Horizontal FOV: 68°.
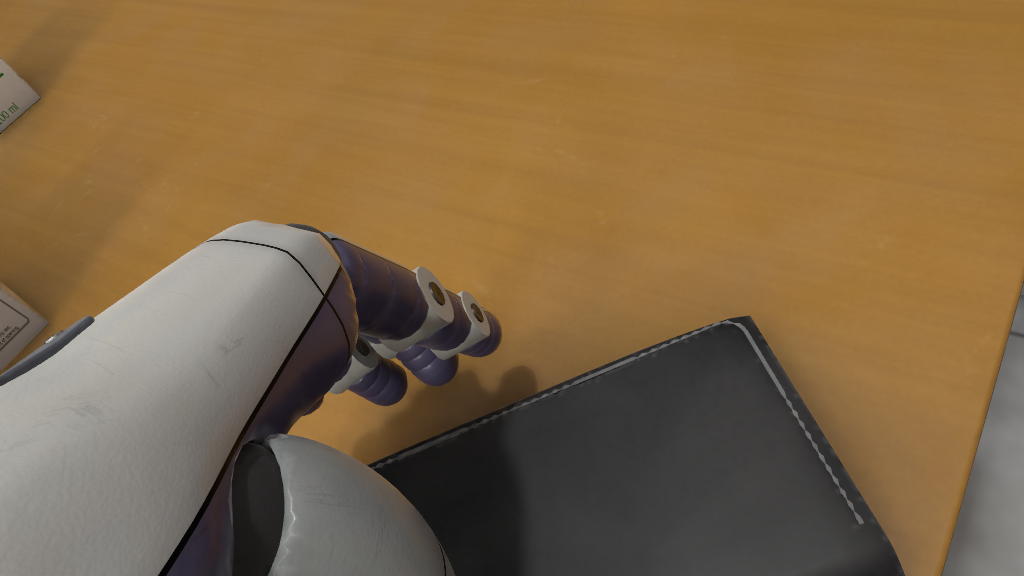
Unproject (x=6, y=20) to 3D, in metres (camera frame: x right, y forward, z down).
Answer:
(-0.392, 0.588, -0.207)

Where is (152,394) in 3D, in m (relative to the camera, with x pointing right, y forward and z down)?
(-0.041, 0.087, 0.012)

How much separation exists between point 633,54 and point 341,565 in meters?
0.28

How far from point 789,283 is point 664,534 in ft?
0.32

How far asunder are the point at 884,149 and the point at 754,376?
11.2cm

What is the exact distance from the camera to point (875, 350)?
8.75 inches

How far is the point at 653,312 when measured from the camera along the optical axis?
25.3 centimetres

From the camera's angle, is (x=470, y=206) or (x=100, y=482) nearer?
(x=100, y=482)

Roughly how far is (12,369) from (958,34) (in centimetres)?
31.3

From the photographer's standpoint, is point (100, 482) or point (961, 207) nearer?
point (100, 482)

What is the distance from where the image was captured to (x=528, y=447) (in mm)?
212

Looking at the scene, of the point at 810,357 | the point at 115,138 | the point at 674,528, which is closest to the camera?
the point at 674,528

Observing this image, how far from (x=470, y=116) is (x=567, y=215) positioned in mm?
83

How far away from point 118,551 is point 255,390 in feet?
0.10

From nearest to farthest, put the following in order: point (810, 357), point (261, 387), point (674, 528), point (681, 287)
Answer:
point (261, 387) < point (674, 528) < point (810, 357) < point (681, 287)

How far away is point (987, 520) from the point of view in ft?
2.82

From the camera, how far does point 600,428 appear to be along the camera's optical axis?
209 mm

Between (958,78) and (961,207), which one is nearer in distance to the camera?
(961,207)

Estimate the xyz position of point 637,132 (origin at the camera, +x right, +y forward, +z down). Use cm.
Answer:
(5.0, 30.4, -6.2)

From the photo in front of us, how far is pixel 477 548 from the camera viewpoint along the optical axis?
20.0cm

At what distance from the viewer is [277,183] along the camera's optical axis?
0.36 m

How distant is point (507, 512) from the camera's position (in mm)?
203

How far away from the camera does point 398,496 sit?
0.11m
